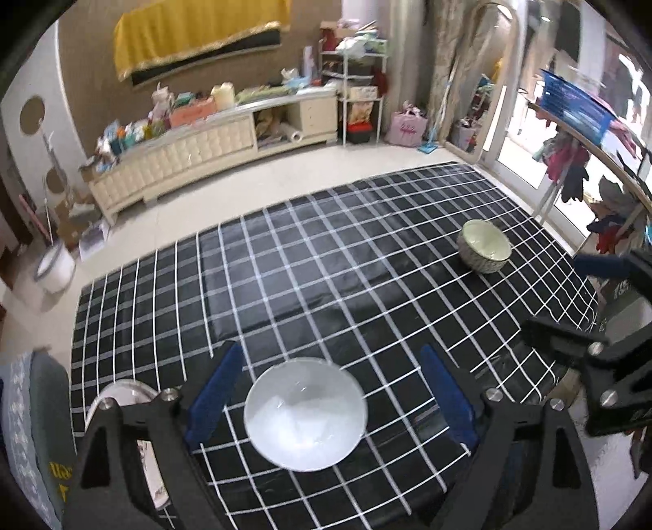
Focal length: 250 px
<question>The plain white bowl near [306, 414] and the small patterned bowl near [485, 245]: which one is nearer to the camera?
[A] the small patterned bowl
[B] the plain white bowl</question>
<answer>[B] the plain white bowl</answer>
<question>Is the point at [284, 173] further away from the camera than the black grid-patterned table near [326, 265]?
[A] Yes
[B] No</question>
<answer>[A] Yes</answer>
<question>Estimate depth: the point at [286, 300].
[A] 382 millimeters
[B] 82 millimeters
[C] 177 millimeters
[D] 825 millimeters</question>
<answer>[A] 382 millimeters</answer>
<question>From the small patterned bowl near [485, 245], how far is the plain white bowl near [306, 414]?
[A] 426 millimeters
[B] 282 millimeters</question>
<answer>[A] 426 millimeters</answer>
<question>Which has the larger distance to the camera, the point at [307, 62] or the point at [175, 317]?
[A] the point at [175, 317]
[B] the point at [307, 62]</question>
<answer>[B] the point at [307, 62]</answer>
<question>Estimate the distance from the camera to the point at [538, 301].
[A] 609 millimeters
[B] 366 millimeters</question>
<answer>[B] 366 millimeters</answer>
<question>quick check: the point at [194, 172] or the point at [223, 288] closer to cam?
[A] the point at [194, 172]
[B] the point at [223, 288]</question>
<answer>[B] the point at [223, 288]</answer>
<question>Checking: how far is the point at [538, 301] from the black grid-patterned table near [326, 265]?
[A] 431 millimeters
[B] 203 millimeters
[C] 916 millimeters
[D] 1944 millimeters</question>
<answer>[A] 431 millimeters</answer>
